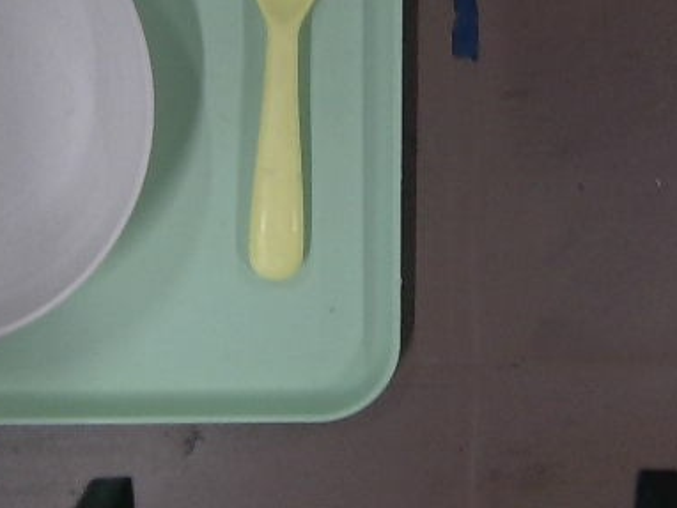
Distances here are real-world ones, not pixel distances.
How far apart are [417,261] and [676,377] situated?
0.402ft

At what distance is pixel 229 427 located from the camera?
361 mm

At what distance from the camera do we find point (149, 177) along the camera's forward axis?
0.33 m

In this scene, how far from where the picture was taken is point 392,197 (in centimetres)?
33.3

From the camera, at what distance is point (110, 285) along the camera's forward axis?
343mm

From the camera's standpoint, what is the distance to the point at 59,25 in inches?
12.32

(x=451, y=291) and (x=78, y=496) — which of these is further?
(x=78, y=496)

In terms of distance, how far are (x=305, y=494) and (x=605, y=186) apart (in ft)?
0.60

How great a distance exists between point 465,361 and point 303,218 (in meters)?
0.09

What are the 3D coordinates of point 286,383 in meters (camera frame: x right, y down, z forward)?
(-0.022, 0.055, 0.354)

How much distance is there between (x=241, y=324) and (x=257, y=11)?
0.425ft

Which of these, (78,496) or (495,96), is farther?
(78,496)

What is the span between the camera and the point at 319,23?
0.32 m

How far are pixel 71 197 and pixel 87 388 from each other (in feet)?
0.28

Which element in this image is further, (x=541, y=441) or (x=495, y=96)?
(x=541, y=441)

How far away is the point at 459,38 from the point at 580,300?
0.12 metres

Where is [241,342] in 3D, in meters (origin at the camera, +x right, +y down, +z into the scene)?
(-0.041, 0.037, 0.350)

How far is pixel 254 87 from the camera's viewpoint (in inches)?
12.74

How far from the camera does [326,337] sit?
34.9 cm

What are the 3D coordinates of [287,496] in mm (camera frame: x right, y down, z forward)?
(-22, 106, 369)

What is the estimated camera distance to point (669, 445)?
36.4 centimetres
